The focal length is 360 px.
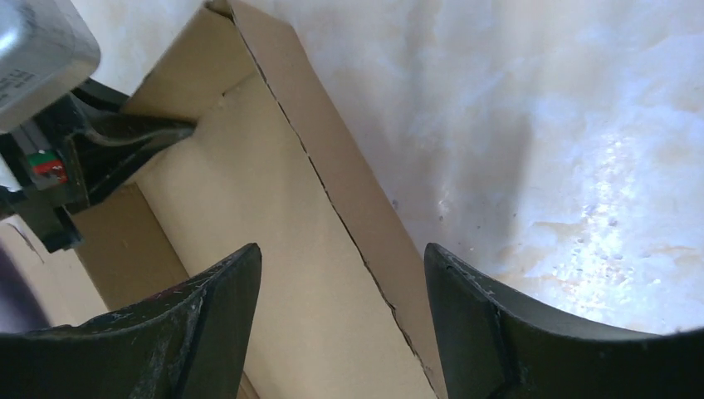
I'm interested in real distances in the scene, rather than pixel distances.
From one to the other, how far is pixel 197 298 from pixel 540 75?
16.1 centimetres

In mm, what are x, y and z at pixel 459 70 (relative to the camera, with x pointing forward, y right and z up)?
(171, 51, 63)

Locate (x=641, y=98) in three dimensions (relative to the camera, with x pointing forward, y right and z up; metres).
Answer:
(0.145, 0.118, 0.042)

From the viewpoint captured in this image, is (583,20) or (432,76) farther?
(432,76)

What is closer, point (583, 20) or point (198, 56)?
point (583, 20)

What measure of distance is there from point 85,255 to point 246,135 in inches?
5.21

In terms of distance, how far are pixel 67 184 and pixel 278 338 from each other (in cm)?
16.8

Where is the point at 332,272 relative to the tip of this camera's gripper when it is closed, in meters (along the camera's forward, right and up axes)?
(0.078, -0.009, -0.024)

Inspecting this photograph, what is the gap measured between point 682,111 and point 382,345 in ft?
0.615

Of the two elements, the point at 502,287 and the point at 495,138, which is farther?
the point at 495,138

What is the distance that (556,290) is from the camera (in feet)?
0.573

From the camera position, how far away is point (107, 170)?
0.201m

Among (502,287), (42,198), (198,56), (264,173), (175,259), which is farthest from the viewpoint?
(175,259)

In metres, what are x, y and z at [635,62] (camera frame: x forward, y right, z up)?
(0.143, 0.114, 0.056)

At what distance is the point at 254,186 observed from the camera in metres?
0.237

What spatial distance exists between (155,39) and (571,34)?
0.250 metres

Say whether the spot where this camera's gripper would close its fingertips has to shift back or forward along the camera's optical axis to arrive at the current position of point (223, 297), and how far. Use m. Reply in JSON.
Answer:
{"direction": "back", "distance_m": 0.048}

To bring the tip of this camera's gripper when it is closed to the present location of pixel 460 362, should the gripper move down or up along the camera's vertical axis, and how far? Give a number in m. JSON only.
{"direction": "down", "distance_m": 0.025}

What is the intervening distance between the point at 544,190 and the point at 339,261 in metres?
0.120

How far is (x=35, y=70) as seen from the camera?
8.9cm

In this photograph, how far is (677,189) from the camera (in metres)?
0.146

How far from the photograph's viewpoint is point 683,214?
14.8 centimetres

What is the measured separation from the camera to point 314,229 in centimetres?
22.5

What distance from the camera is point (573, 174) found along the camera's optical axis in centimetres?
16.1

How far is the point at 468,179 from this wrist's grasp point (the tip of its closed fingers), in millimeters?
77

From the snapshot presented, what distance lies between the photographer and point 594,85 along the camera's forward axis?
15.0cm

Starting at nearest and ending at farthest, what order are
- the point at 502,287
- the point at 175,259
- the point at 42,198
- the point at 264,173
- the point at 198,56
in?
the point at 502,287, the point at 42,198, the point at 198,56, the point at 264,173, the point at 175,259
